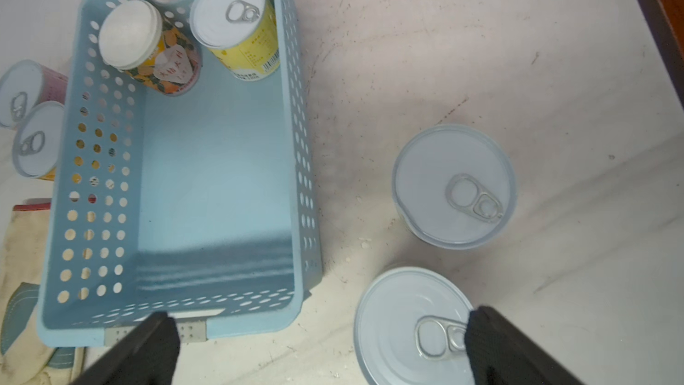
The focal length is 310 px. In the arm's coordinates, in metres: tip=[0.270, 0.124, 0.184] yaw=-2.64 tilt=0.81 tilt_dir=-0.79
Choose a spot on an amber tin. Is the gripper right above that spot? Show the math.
Amber tin: pixel (39, 140)
Where the gripper would land: (369, 289)
Offset right in the image ≈ -0.325 m
Offset up in the image ≈ 0.120 m
Image right, in the arm's axes = (cos(yaw), sin(yaw)) = (cos(-2.64), sin(-2.64)) = (-0.877, -0.481)
Image up, in the arm's axes = (-sin(yaw), cos(yaw)) = (0.481, -0.877)
Move = offset right × image right + offset up × image up = -0.325 × (-0.877, -0.481) + 0.120 × (0.481, -0.877) = (0.343, 0.051) m
New position = tip + move = (0.270, 0.124) + (0.343, 0.051) = (0.613, 0.175) m
Distance to move = √(0.343² + 0.051²) = 0.347 m
Lined up (within 0.02 m)? 0.347 ≥ 0.02, so no
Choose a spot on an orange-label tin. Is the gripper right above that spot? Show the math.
Orange-label tin: pixel (132, 34)
Where the gripper would land: (369, 289)
Offset right in the image ≈ -0.206 m
Offset up in the image ≈ 0.200 m
Image right, in the arm's axes = (cos(yaw), sin(yaw)) = (cos(-2.64), sin(-2.64)) = (-0.877, -0.481)
Image up, in the arm's axes = (-sin(yaw), cos(yaw)) = (0.481, -0.877)
Move = offset right × image right + offset up × image up = -0.206 × (-0.877, -0.481) + 0.200 × (0.481, -0.877) = (0.277, -0.076) m
New position = tip + move = (0.270, 0.124) + (0.277, -0.076) = (0.547, 0.048) m
Distance to move = √(0.277² + (-0.076)²) = 0.287 m
Lined up (within 0.02 m)? 0.287 ≥ 0.02, so no
